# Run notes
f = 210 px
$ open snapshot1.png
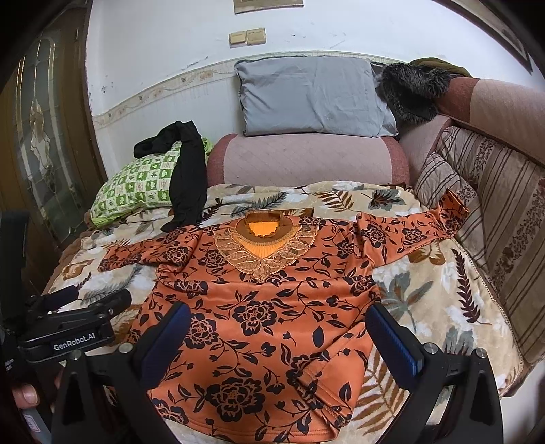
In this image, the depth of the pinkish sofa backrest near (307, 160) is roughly 0.695 m.
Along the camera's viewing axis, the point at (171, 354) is 0.083 m out.
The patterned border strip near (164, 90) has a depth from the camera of 0.766 m.
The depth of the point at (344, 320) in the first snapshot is 0.311 m.
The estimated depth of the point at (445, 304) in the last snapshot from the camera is 0.293 m.
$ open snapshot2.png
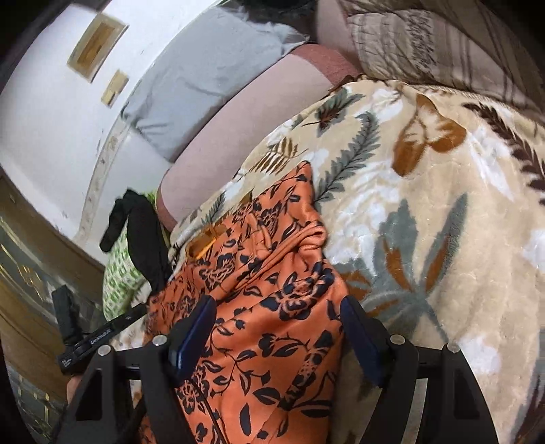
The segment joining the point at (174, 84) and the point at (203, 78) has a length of 0.109 m.
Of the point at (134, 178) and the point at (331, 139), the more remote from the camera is the point at (134, 178).
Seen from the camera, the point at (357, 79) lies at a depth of 0.363 m.
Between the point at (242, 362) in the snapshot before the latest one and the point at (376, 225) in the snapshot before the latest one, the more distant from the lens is the point at (376, 225) in the snapshot before the latest one.
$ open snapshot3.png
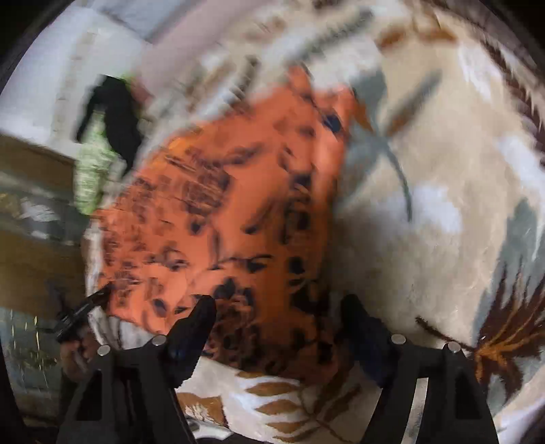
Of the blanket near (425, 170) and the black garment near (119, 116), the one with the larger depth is the black garment.
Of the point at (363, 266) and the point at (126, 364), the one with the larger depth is the point at (363, 266).
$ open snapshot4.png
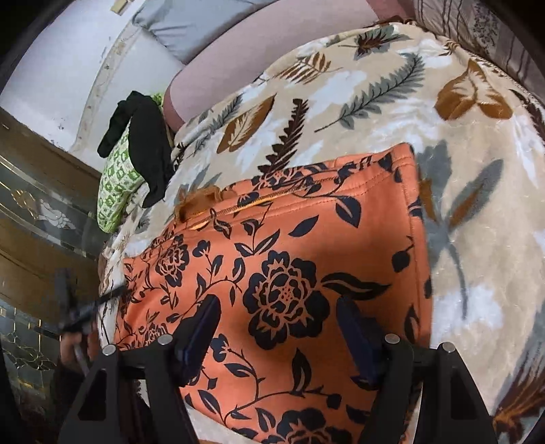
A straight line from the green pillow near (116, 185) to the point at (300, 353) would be 0.761 m long.
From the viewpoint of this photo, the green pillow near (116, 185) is 0.550 m away.
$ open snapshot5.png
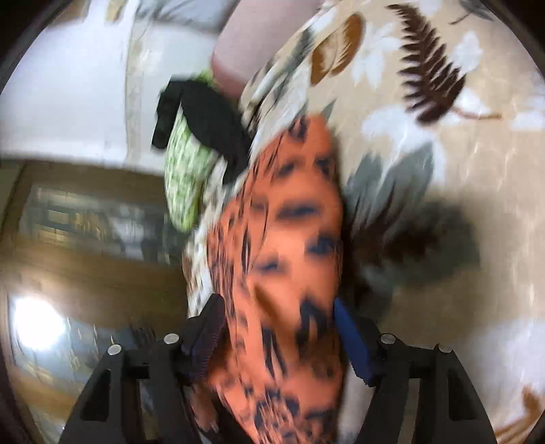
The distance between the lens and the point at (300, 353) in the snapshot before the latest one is 0.126 m.
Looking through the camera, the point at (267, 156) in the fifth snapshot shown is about 0.186 m away.
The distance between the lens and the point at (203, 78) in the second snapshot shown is 0.464 m.
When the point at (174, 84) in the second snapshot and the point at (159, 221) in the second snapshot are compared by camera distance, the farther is the point at (159, 221) in the second snapshot.
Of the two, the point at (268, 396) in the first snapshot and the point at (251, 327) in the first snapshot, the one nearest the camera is the point at (268, 396) in the first snapshot.
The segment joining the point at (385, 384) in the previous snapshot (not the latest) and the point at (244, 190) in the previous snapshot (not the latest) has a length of 0.234 m.
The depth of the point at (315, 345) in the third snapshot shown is 0.102 m.
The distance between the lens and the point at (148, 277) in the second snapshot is 0.541 m.
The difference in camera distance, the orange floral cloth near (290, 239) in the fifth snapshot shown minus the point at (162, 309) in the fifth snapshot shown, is -0.830 m.
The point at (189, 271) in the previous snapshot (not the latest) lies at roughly 0.224 m from the camera.
